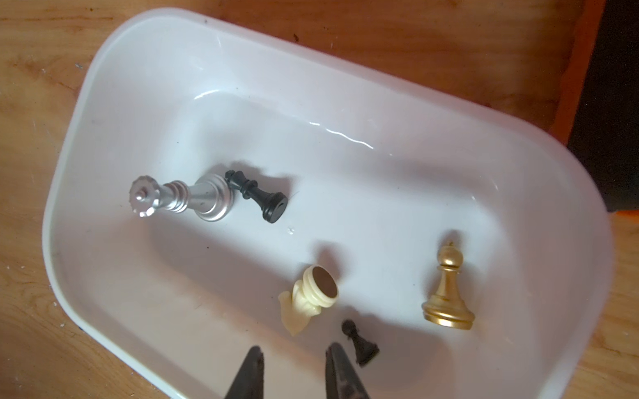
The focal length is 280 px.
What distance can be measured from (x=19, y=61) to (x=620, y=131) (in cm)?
42.9

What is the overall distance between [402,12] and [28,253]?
0.361 m

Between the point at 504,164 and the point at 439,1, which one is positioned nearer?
the point at 504,164

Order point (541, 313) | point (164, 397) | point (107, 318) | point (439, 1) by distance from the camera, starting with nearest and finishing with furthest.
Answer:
point (541, 313)
point (107, 318)
point (439, 1)
point (164, 397)

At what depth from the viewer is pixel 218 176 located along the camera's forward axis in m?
0.188

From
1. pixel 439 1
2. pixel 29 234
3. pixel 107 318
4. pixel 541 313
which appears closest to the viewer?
pixel 541 313

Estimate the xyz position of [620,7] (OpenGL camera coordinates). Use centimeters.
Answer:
(12.1, 7.2, -12.3)

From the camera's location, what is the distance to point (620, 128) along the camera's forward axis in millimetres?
113

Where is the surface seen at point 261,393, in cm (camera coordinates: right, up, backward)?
(-1.9, -5.8, -8.6)

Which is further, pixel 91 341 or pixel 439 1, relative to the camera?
pixel 91 341

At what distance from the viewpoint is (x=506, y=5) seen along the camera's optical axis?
167mm

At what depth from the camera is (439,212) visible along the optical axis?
16.9 centimetres

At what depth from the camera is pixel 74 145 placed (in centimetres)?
14.6

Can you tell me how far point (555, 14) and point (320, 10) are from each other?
0.131 metres

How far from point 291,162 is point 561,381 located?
0.156 metres

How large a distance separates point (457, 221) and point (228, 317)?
162mm

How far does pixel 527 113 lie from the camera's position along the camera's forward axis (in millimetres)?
162

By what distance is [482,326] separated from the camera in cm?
14.9

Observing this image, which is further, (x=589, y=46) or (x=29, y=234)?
(x=29, y=234)

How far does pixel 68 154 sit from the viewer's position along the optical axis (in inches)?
5.70

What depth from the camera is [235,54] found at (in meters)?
0.146

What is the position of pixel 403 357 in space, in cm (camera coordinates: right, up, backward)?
(5.1, -9.0, -17.4)

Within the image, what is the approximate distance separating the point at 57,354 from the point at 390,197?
31.0 cm
